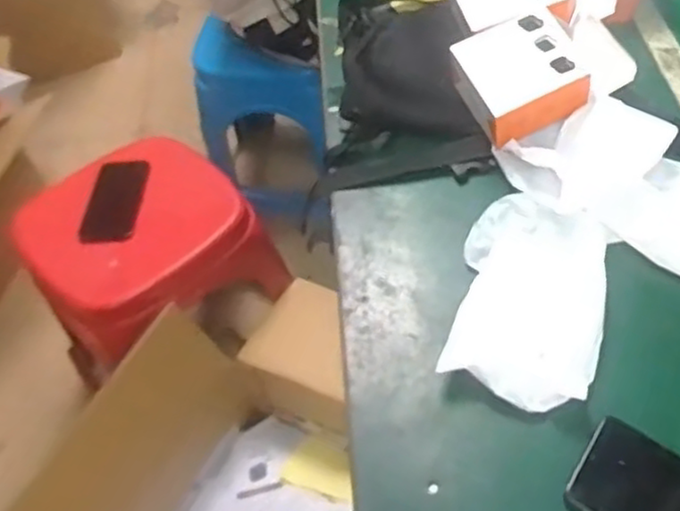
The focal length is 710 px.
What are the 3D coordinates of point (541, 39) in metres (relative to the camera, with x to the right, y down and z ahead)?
(0.195, -0.211, 0.657)

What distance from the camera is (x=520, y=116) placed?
651 millimetres

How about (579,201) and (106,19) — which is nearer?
(579,201)

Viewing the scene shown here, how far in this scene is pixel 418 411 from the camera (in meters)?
0.580

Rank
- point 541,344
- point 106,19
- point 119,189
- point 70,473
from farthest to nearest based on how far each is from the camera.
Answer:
point 106,19
point 119,189
point 70,473
point 541,344

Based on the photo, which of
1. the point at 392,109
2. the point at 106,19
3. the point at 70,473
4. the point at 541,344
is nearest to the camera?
the point at 541,344

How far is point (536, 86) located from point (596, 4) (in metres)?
0.167

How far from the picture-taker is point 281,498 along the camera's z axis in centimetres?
118.6

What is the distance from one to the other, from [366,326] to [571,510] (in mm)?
216

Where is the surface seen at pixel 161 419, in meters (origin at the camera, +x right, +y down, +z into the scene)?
(-0.216, 0.204, 1.050)

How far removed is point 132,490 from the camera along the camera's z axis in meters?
1.061

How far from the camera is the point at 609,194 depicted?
2.061ft

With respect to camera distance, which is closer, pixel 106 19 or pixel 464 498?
pixel 464 498

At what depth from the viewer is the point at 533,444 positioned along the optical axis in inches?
21.52

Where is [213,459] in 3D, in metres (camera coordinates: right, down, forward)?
(-0.176, 0.303, 1.223)

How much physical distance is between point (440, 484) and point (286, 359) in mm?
669

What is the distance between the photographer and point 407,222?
2.242 ft

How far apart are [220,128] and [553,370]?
973 millimetres

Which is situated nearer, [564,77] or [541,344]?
[541,344]

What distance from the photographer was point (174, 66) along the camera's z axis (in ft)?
6.225

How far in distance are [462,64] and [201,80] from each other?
2.432 feet

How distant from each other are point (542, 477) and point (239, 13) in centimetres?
90.8

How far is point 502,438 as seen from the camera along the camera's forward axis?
55.4cm
